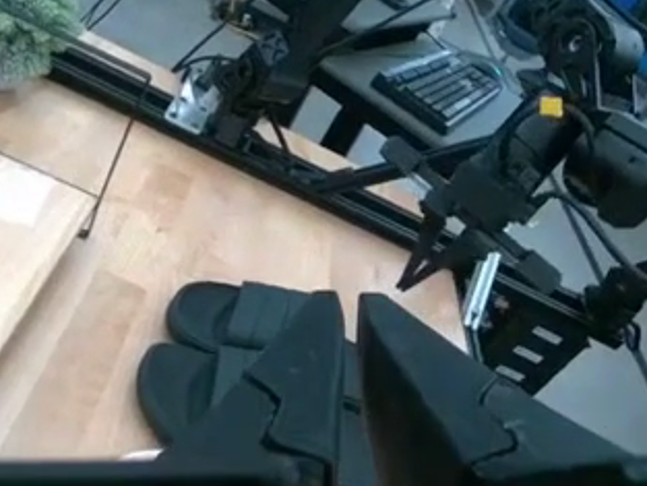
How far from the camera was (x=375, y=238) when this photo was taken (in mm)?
890

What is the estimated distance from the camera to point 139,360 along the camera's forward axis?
0.544 metres

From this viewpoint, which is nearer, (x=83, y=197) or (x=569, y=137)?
(x=569, y=137)

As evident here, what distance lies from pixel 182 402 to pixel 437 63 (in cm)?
101.1

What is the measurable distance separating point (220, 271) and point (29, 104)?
29.7 cm

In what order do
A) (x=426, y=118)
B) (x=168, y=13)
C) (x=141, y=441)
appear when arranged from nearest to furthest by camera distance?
(x=141, y=441)
(x=426, y=118)
(x=168, y=13)

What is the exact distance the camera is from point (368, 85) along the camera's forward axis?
1.135 m

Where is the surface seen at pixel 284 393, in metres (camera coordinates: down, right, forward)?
(0.016, -0.004, 0.071)

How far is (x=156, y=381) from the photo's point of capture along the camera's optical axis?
0.513m

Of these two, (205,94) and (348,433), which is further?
(205,94)

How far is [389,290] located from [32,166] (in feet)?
1.397

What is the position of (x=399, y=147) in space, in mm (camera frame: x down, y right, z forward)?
(-80, 63, 558)

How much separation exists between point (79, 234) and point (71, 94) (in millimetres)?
258

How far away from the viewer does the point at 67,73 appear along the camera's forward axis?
0.795 meters

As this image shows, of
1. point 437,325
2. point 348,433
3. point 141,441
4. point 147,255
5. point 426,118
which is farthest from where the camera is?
point 426,118

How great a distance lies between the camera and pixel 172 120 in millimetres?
831

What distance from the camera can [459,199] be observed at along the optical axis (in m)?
0.543

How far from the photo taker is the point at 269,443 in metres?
0.061

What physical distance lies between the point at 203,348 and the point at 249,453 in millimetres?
512

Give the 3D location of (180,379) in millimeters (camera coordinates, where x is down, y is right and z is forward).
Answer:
(106, -112, 525)

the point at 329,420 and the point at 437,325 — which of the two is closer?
the point at 329,420

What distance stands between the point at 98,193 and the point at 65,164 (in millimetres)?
51

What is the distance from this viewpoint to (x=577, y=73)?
50.7cm
